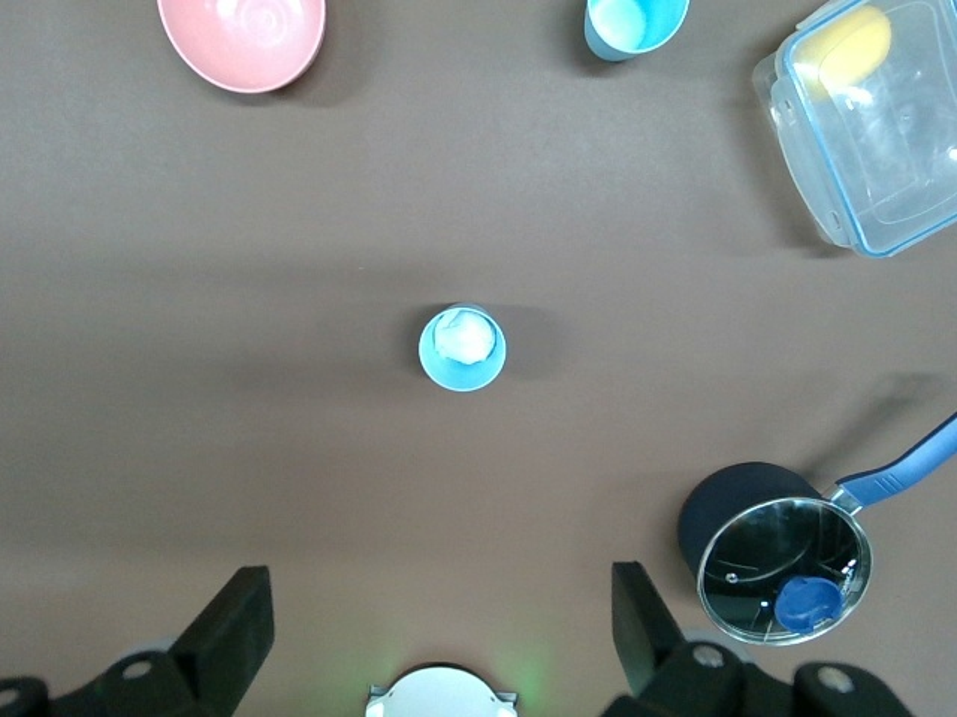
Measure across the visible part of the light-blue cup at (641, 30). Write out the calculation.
Actual size ≈ 7.3 cm
Edge pixels: (585, 30), (676, 30)
Size in pixels = 676 − 585 = 91 px
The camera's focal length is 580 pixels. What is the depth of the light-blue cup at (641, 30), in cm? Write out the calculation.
Depth = focal length × actual size / size in pixels = 580 × 7.3 / 91 = 46.5 cm
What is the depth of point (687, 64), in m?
0.518
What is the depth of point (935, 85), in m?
0.483
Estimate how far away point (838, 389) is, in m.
0.598
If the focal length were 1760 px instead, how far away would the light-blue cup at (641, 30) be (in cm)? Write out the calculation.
Depth = focal length × actual size / size in pixels = 1760 × 7.3 / 91 = 141.2 cm
